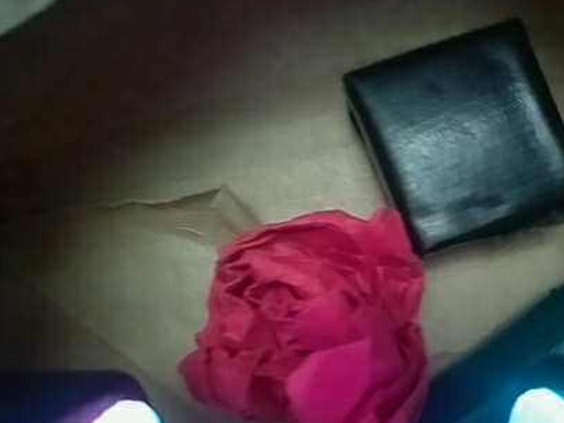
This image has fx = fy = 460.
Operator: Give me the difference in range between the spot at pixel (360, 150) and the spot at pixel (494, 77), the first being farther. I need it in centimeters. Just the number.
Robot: 2.1
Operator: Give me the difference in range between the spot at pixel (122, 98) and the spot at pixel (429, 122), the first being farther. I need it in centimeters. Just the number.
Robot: 2.8
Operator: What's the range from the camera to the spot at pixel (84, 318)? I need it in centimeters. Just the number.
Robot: 13.2
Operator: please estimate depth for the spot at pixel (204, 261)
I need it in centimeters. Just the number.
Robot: 12.9
